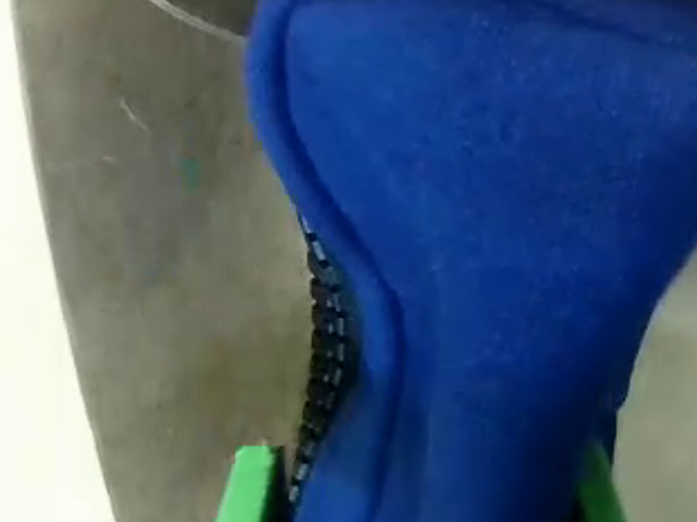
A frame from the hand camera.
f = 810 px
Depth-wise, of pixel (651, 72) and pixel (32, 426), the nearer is pixel (651, 72).
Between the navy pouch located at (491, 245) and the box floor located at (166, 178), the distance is 3in.
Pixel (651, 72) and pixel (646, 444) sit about 5in from each other.
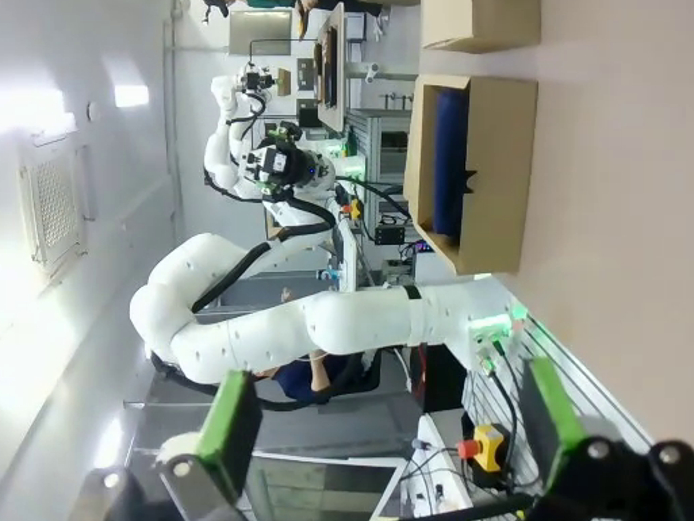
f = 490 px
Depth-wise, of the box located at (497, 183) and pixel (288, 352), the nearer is the box located at (497, 183).
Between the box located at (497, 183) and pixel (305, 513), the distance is 41in.
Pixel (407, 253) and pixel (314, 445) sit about 70in from each other.
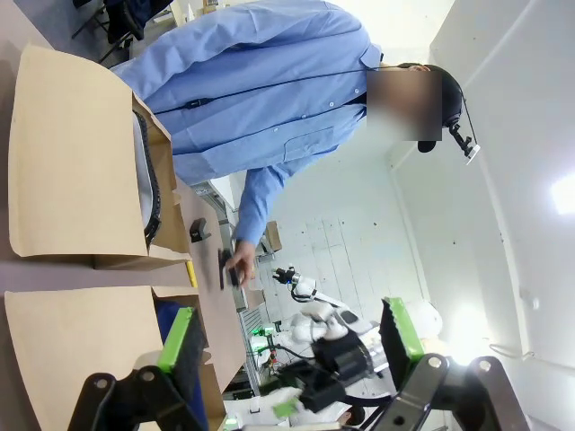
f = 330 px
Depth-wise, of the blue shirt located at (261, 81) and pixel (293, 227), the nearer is the blue shirt located at (261, 81).
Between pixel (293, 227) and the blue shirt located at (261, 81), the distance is 118in.
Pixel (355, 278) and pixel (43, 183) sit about 135in from each other.
